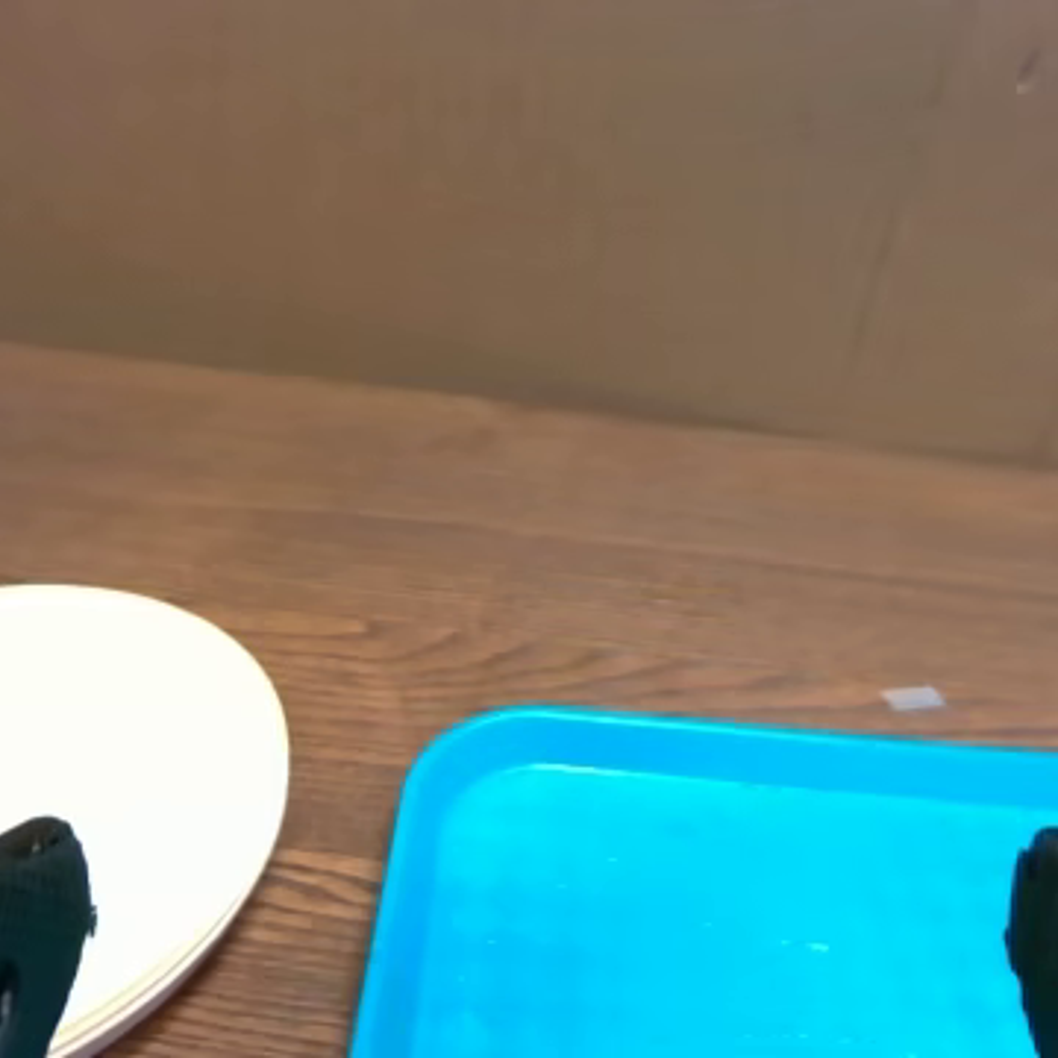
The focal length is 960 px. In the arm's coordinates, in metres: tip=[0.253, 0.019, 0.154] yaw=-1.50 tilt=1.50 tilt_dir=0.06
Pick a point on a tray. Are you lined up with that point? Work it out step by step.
Tray: at (680, 886)
Spot straight below the gripper: below the image
Offset right in the image: about 0.062 m
Offset up in the image: about 0.138 m
Image right, in the arm's axes = (cos(yaw), sin(yaw)) = (cos(-1.50), sin(-1.50)) = (0.071, -0.997)
Image up, in the arm's axes = (-sin(yaw), cos(yaw)) = (0.997, 0.071)
Move = offset right * image right + offset up * image up = 0.062 * (0.071, -0.997) + 0.138 * (0.997, 0.071) = (0.142, -0.052) m
Target = tip + move = (0.253, 0.019) + (0.142, -0.052) = (0.395, -0.033) m
Distance to move = sqrt(0.142^2 + (-0.052)^2) = 0.151 m
Lined up (within 0.02 m)? 0.151 >= 0.02, so no
